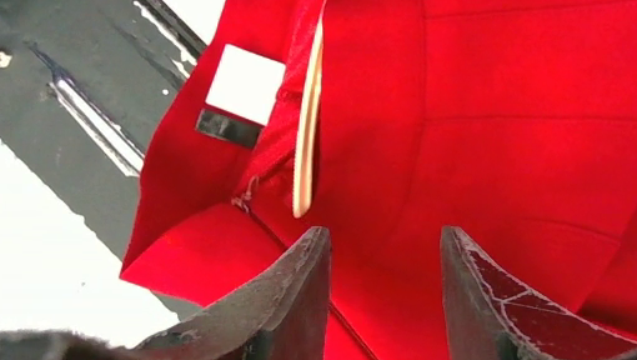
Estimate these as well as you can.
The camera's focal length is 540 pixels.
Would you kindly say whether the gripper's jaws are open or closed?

Open

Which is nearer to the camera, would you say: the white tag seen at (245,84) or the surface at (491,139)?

the surface at (491,139)

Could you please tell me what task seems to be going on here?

Handling a garment

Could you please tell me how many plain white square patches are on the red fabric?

One

